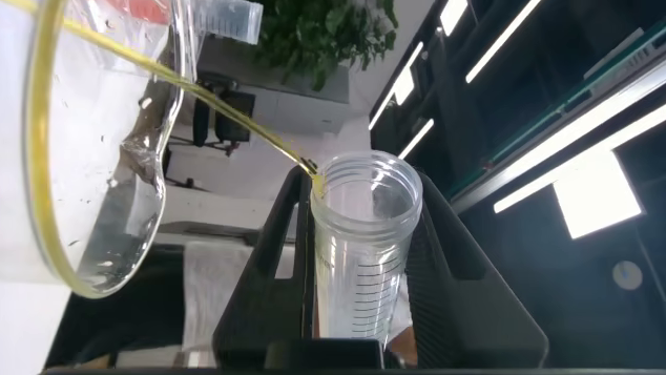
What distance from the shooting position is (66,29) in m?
0.230

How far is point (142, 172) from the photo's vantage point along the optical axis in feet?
1.285

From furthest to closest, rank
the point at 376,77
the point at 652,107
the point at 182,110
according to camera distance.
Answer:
the point at 376,77, the point at 182,110, the point at 652,107

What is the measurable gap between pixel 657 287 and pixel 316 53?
2875 millimetres

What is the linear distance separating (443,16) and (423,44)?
409 millimetres

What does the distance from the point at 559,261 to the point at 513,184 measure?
79.1 cm

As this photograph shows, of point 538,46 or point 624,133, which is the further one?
point 538,46

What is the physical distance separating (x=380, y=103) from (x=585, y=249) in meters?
3.045

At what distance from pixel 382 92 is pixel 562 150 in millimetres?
2541

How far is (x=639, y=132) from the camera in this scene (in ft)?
7.129

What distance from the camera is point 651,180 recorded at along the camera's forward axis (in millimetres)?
2277

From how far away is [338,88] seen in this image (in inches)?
134.32

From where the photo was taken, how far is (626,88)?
77.36 inches

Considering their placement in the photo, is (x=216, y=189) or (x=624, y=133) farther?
(x=216, y=189)

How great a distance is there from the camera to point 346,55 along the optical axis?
2.822 m

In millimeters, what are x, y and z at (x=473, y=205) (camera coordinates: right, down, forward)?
(1595, 203, 3874)

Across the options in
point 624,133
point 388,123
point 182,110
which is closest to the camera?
point 624,133

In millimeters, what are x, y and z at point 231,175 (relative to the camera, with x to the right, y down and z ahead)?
(-1033, -118, 3471)

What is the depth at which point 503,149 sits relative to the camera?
306.8cm

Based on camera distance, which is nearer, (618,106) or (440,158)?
(618,106)

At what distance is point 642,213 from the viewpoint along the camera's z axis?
2.164 meters

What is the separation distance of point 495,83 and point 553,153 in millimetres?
1254

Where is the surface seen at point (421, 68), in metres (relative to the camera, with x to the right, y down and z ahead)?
(1.232, -1.645, 4.742)
